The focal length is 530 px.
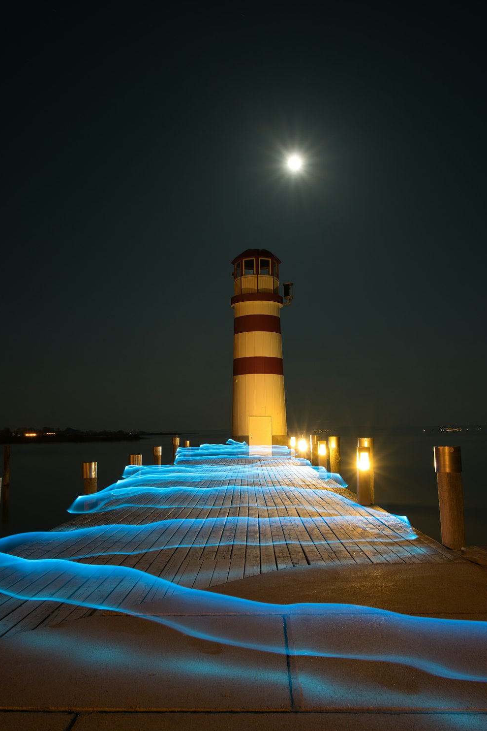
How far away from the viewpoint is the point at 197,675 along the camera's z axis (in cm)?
237

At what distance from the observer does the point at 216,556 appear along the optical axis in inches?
190

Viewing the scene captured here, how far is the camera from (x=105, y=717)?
205cm

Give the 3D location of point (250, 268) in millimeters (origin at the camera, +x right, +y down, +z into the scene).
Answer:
(279, -4076, 22141)

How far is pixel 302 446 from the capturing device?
17.8 metres

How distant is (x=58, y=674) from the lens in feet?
7.89

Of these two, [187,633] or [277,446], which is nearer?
[187,633]

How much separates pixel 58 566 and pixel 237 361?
1699 cm

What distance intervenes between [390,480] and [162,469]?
17835 millimetres

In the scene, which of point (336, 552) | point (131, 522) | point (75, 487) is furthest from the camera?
point (75, 487)

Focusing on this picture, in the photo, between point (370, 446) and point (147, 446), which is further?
point (147, 446)

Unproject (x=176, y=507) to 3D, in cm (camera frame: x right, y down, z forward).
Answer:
(-105, 224, 830)

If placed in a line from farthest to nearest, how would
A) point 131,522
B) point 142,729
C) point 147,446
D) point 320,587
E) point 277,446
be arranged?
point 147,446 → point 277,446 → point 131,522 → point 320,587 → point 142,729

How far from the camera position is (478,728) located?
194 centimetres

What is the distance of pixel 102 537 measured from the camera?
5913 mm

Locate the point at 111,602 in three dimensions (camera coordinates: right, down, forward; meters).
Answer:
(-0.88, 1.57, 3.48)

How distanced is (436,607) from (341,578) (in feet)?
2.88

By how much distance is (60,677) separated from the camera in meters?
2.37

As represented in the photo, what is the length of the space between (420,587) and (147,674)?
210 cm

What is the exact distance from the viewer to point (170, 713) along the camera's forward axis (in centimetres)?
208

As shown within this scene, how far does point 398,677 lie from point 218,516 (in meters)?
5.02

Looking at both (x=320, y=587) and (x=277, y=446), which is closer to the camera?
(x=320, y=587)

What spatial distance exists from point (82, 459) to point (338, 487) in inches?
1852
